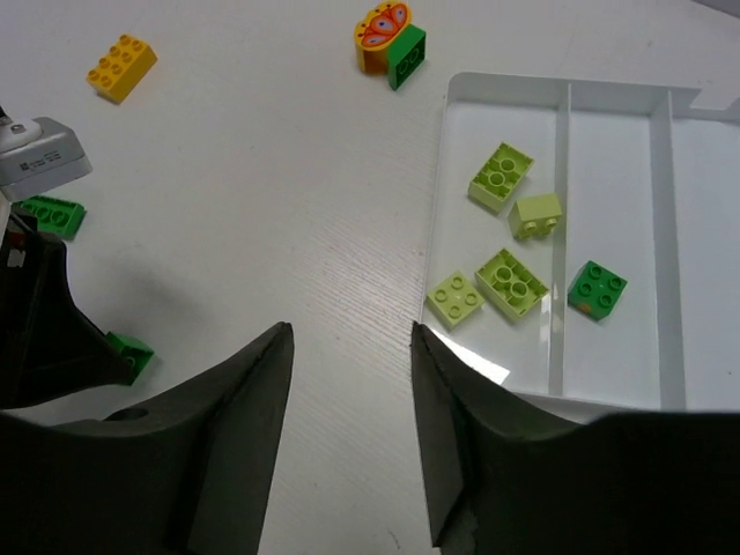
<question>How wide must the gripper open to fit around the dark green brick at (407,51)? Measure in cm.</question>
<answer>5.0cm</answer>
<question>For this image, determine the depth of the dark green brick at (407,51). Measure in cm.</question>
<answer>40.3cm</answer>
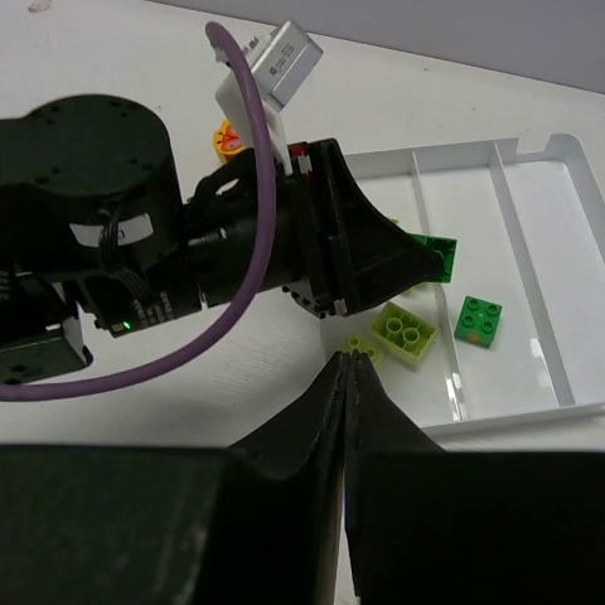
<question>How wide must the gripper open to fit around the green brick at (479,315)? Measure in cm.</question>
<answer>3.2cm</answer>
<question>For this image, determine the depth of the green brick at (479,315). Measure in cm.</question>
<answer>40.8cm</answer>
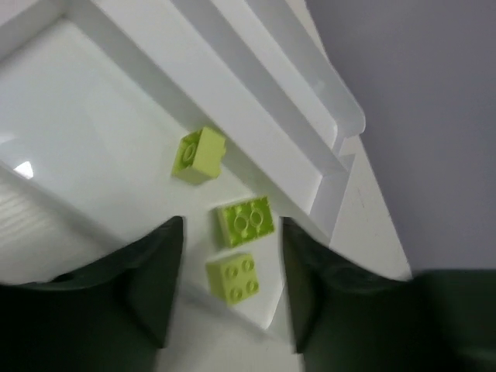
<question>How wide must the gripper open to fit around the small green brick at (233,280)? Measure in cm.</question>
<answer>3.5cm</answer>
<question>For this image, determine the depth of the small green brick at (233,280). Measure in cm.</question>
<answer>21.8cm</answer>
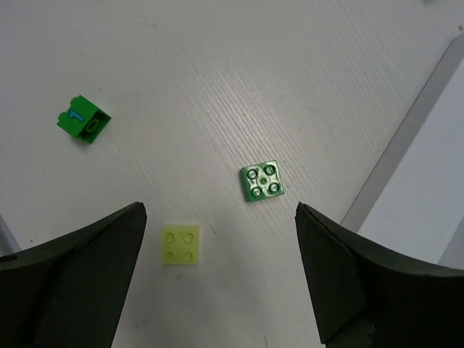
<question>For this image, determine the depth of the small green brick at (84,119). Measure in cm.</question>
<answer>23.3cm</answer>
